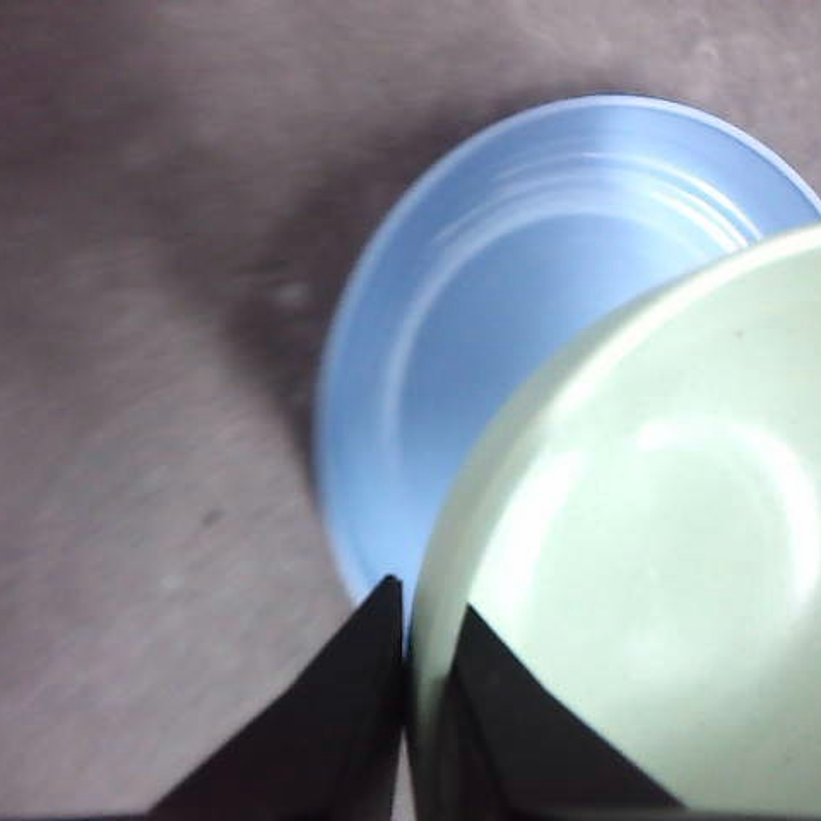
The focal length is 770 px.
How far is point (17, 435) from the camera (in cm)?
21.7
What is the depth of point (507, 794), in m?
0.069
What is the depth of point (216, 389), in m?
0.232
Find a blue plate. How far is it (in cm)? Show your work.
Pixel: (541, 291)
Opposite edges: (319, 477), (714, 116)
Size in the image = √((714 − 319)² + (477 − 116)²) = 535 px
Real size ≈ 17.1 cm
Distance = focal length × real size ÷ size in the image = 770 × 17.1 ÷ 535 = 24.6 cm
